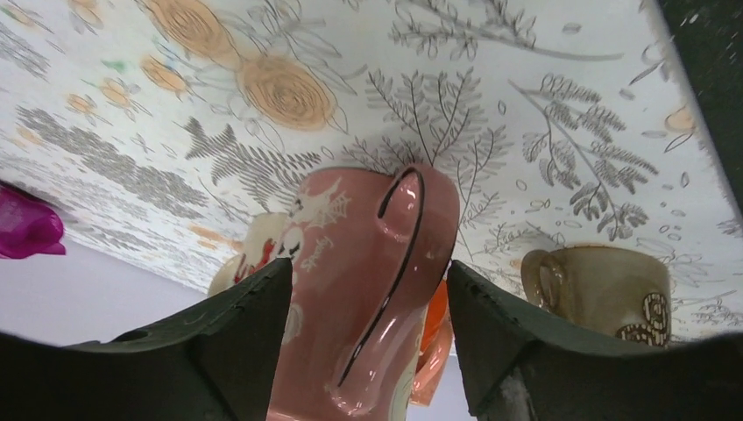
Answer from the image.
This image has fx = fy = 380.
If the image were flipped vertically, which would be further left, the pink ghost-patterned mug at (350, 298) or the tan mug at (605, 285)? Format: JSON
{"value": "the pink ghost-patterned mug"}
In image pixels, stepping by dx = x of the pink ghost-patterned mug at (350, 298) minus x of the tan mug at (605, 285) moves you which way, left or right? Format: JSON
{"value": "left"}
